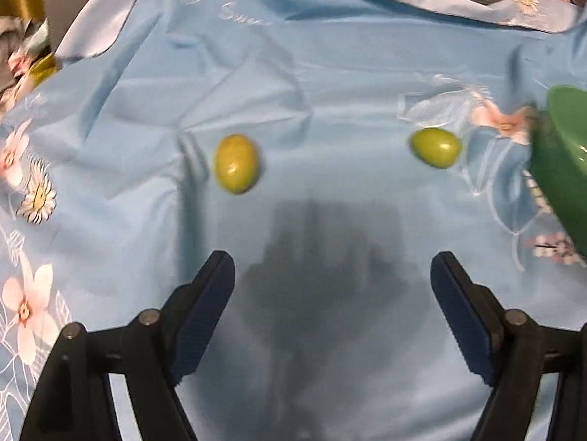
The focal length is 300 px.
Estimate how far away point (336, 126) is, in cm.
25.7
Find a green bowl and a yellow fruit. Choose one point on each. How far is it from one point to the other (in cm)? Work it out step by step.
Green bowl: at (580, 137), depth ~ 29.2 cm
Yellow fruit: at (237, 154), depth ~ 21.3 cm
Difference in the image plane ~ 38.7 cm
Depth difference = 29.2 - 21.3 = 7.9 cm
Straight-line distance = sqrt(difference in the image plane**2 + depth difference**2) = sqrt(38.7**2 + 7.9**2) = 39.5 cm
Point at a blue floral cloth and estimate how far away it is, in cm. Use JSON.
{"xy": [333, 380], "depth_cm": 14.9}
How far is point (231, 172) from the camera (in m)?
0.209
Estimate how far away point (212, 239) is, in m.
0.198
